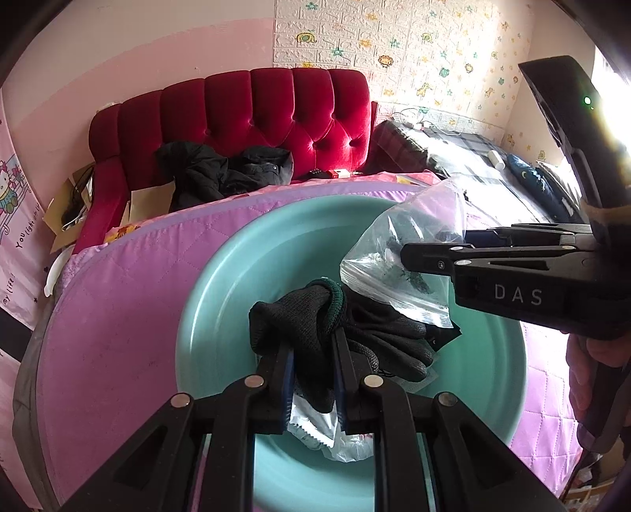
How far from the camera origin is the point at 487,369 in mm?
160

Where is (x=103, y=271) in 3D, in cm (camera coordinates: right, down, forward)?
(-29.2, -0.1, 24.8)

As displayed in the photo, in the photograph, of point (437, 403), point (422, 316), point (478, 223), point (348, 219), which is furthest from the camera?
point (478, 223)

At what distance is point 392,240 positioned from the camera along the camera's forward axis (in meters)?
0.155

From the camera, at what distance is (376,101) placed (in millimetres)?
1024

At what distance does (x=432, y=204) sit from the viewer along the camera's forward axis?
0.151 metres

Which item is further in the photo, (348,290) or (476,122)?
(476,122)

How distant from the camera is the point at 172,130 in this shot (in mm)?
695

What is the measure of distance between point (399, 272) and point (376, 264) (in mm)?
18

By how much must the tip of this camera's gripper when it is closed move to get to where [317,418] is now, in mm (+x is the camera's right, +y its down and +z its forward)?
(5, 60, 7)

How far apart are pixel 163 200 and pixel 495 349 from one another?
959mm

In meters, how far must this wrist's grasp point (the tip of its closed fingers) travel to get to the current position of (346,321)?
0.021

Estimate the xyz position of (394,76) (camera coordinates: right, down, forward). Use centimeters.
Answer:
(44.3, -104.9, 92.2)

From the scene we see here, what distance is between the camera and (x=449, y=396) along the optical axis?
63 millimetres

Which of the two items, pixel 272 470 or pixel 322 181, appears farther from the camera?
pixel 322 181

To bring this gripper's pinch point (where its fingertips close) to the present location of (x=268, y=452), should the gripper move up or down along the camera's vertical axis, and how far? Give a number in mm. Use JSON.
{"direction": "down", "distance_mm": 87}

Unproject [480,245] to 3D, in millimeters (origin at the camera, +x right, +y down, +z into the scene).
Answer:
(119, -19, 139)

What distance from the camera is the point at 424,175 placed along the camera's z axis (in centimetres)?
47.6

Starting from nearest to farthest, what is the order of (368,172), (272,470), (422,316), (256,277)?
(272,470), (422,316), (256,277), (368,172)

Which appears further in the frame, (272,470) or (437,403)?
(272,470)

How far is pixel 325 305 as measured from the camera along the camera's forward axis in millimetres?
124

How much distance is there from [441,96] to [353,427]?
172.6cm

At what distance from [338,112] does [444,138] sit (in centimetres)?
70.1

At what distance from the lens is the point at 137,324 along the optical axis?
22.0cm

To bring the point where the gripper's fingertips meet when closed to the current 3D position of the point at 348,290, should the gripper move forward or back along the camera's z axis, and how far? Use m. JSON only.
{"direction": "forward", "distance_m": 0.021}

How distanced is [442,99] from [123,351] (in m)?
1.813

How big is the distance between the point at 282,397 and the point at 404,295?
0.382 feet
